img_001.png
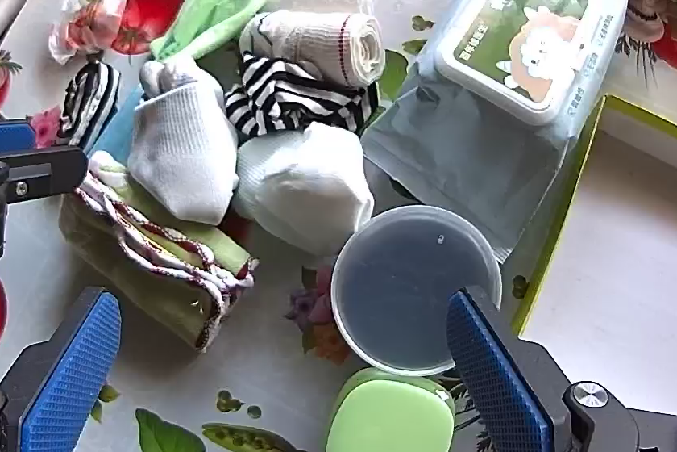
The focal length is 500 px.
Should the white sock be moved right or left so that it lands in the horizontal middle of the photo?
right
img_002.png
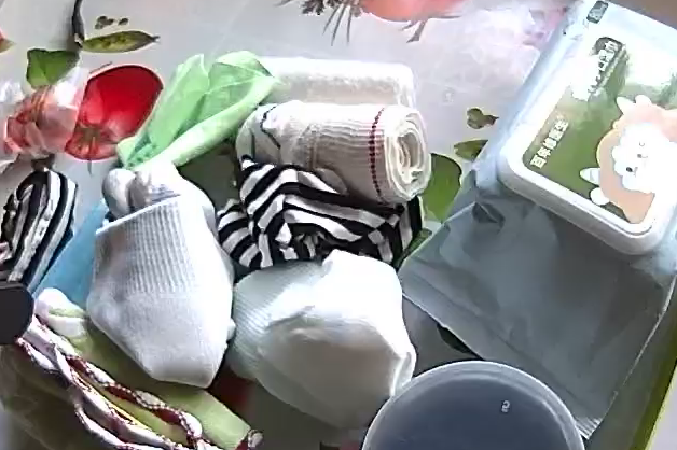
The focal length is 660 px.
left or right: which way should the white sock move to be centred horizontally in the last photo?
right
